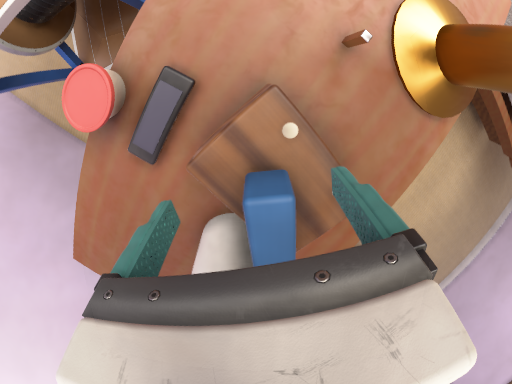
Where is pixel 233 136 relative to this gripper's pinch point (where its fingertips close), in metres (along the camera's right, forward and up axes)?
(-0.019, 0.067, 0.058)

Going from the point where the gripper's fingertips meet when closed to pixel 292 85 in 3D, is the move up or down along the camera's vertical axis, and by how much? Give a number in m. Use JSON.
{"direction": "up", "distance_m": 0.144}

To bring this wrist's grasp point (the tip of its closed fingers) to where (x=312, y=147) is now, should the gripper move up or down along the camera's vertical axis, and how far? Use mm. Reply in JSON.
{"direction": "up", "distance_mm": 49}

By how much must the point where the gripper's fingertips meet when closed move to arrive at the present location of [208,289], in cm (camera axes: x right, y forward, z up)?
(-1.0, -9.2, -2.5)

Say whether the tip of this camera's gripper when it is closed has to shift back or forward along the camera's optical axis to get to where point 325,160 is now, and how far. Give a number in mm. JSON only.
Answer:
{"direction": "forward", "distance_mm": 80}

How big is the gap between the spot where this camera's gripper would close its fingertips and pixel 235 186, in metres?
0.095

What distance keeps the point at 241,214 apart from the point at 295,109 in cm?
13.1

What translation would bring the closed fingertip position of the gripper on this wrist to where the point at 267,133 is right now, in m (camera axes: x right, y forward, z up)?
(0.015, 0.066, 0.061)

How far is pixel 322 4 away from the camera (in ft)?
0.722

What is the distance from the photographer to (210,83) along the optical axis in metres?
0.274

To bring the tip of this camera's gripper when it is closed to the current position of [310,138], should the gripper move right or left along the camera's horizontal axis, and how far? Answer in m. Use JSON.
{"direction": "right", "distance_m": 0.058}

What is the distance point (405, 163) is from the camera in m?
0.329

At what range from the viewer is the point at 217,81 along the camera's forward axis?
0.895 feet

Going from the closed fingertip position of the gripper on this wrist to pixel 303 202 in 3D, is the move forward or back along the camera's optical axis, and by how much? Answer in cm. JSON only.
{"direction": "forward", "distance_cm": 10.4}

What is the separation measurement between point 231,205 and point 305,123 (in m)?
0.121

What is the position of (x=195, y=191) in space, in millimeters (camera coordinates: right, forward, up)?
(-95, 349, 1)

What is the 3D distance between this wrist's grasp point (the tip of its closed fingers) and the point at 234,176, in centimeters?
9.2

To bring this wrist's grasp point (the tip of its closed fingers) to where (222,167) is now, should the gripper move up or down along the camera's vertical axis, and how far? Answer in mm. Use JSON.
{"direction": "up", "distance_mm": 29}

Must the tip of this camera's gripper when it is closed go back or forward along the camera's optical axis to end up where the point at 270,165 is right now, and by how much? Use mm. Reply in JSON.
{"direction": "forward", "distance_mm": 82}

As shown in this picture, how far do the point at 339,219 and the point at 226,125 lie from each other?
0.174m
